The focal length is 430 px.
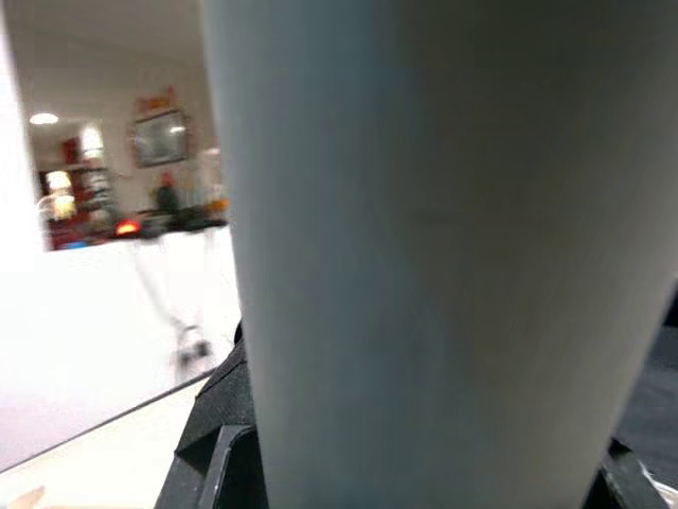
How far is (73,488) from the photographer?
0.437 m

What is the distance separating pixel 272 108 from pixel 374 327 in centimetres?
2.5

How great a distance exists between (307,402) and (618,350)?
0.037 metres

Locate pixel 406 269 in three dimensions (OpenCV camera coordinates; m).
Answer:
(0.007, 0.002, 0.043)

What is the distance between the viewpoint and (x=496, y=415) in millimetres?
49

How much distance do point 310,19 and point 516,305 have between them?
34 millimetres

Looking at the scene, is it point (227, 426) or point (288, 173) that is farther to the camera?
point (227, 426)

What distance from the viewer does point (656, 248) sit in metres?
0.045

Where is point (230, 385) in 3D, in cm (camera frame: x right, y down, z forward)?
(-1.8, 2.4, 7.4)

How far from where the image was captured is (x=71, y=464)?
1.570 feet

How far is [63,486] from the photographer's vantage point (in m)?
0.443

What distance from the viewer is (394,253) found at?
0.142 feet

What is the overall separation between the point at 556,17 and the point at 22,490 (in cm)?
59.9

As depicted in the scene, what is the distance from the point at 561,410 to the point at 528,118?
0.116ft

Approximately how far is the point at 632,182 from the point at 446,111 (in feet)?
0.064

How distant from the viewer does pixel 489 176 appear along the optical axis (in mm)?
39

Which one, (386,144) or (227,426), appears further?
(227,426)

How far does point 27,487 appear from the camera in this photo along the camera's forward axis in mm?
450

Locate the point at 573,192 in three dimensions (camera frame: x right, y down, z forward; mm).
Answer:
(22, -5, 40)

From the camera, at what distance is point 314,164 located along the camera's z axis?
4.3 centimetres

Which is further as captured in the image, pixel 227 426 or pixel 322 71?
pixel 227 426
